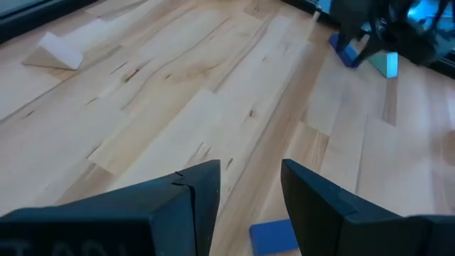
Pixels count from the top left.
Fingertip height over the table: 12.2 cm
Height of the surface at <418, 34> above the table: 11.4 cm
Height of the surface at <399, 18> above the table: 11.1 cm
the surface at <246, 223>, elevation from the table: 0.0 cm
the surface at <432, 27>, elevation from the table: 12.1 cm
